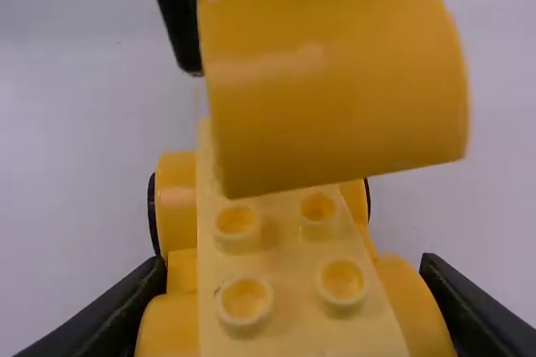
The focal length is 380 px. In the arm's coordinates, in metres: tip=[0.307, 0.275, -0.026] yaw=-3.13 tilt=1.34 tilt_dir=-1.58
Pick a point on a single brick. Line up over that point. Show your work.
Single brick: pixel (331, 85)
Where the gripper would land: (295, 277)
Offset right in the image ≈ 0.000 m
Offset up in the image ≈ -0.010 m (measured in the arm's xy plane; from this camera angle, the point appears above the landing spot)
Image right, in the arm's axes = (cos(yaw), sin(yaw)) = (cos(-3.13), sin(-3.13)) = (-1.000, -0.012)
Image up, in the arm's axes = (-sin(yaw), cos(yaw)) = (0.012, -1.000)
Move = offset right · image right + offset up · image up = 0.000 · (-1.000, -0.012) + (-0.010) · (0.012, -1.000) = (0.000, 0.010) m
Target = tip + move = (0.307, 0.275) + (0.000, 0.010) = (0.307, 0.285) m
Distance to move = √(0.000² + 0.010²) = 0.010 m
Lined up before the move (within 0.02 m)? 0.010 < 0.02, so yes
